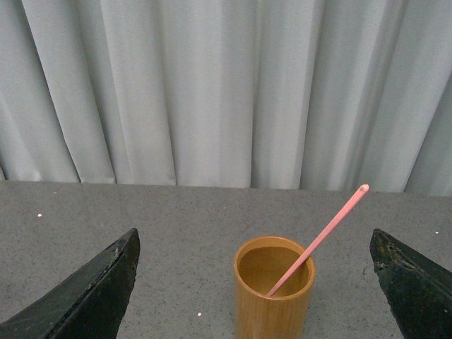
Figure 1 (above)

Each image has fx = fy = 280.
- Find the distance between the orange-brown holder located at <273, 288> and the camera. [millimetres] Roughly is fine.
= 308
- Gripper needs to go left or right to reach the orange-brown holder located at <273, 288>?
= right
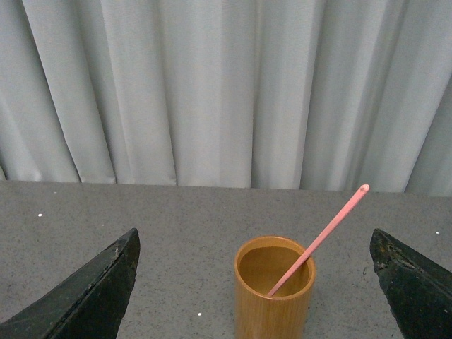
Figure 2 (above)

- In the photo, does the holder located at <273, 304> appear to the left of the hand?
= No.
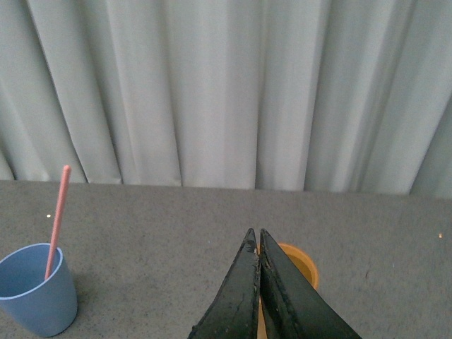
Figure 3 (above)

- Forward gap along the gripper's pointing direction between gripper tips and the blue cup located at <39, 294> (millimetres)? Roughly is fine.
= 121
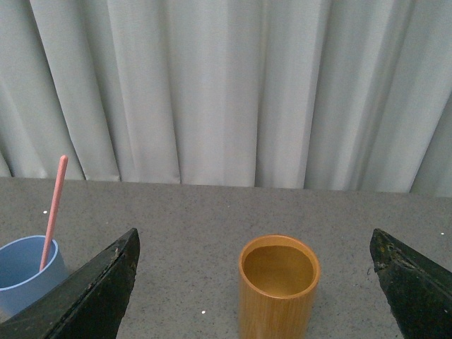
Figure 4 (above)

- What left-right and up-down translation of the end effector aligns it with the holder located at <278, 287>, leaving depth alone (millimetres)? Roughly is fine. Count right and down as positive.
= [55, 222]
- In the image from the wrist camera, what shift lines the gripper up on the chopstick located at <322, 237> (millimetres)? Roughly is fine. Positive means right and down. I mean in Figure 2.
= [86, 123]
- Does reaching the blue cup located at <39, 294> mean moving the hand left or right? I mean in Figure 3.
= left
